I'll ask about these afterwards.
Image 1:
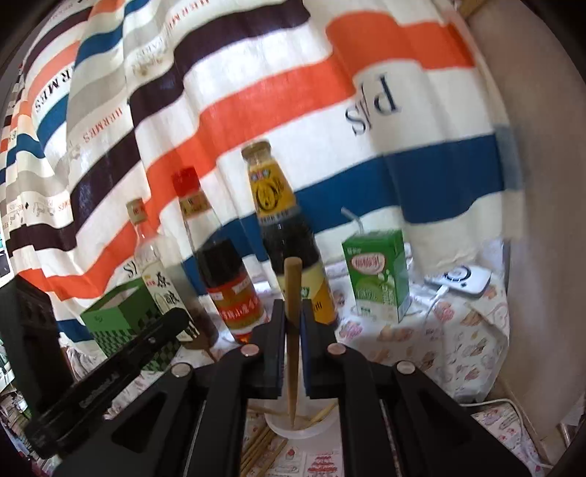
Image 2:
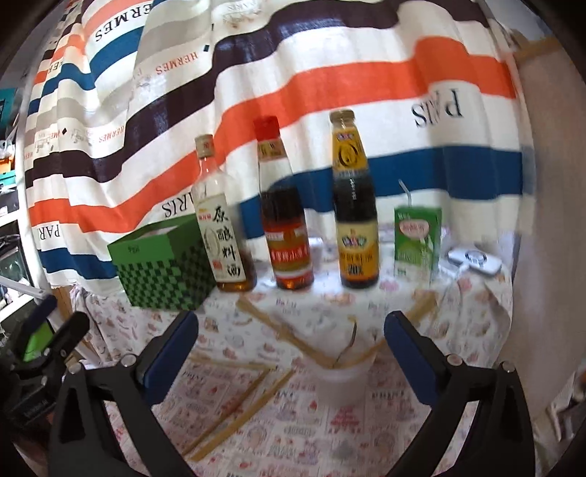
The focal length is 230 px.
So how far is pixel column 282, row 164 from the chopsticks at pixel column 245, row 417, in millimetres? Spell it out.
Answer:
Three hundred seventy-eight millimetres.
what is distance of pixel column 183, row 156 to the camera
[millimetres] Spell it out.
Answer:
Three hundred sixty millimetres.
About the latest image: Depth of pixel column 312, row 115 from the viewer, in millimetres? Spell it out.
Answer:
Two hundred sixty-nine millimetres.
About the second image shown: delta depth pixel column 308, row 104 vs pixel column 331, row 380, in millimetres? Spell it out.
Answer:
Thirty-eight millimetres.
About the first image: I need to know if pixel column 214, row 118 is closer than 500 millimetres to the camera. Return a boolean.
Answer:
True
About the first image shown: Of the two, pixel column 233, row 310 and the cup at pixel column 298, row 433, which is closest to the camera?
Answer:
The cup at pixel column 298, row 433.
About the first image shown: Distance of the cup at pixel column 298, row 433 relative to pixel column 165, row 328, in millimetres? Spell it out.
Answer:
One hundred eighty-one millimetres.
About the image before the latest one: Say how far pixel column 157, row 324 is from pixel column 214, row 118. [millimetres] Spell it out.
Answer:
Two hundred twenty-three millimetres.
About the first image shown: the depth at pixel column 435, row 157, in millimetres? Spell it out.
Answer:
One hundred forty-six millimetres.
